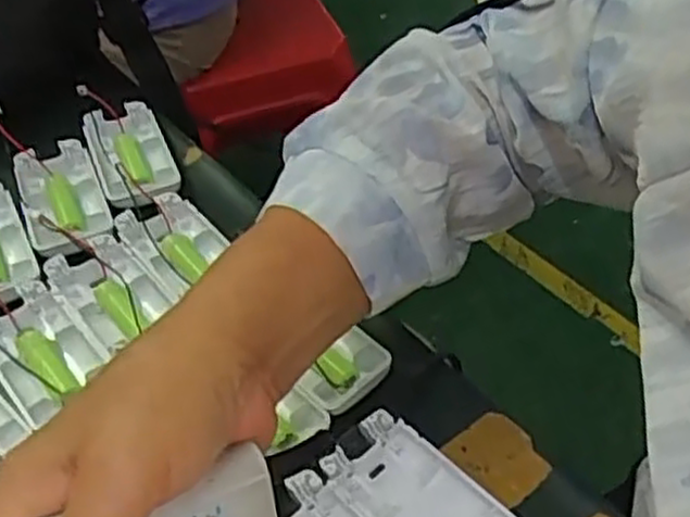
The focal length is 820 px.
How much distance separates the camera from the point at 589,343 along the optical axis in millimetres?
1279

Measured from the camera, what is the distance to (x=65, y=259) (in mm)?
468

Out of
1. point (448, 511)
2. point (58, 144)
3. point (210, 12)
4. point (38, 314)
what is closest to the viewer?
point (448, 511)

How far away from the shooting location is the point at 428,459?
0.38 metres

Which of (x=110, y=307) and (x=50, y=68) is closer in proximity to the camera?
(x=110, y=307)

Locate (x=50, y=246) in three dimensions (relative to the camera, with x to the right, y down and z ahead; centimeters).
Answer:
(-16.1, -0.7, 47.4)

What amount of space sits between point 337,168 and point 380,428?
0.434 feet

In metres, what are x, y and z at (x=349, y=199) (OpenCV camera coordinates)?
(0.002, -0.024, 0.331)

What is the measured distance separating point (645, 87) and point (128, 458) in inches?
8.06

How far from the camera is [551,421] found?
4.197 feet

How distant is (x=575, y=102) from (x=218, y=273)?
15.5 cm

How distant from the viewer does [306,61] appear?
43.53 inches

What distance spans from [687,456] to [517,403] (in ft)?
3.28

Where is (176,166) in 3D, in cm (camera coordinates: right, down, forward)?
(-10.2, -5.7, 51.8)

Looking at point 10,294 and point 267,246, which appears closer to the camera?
point 267,246

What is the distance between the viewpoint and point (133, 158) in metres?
0.52

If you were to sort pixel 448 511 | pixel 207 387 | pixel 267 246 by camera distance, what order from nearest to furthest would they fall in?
pixel 207 387
pixel 267 246
pixel 448 511

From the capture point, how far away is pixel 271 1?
115.6 centimetres

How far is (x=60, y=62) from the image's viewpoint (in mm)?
561

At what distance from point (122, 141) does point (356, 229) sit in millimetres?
256

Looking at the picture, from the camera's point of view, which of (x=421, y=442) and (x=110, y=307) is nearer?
(x=421, y=442)

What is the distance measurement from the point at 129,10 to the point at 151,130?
0.274ft

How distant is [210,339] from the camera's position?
29.1 centimetres
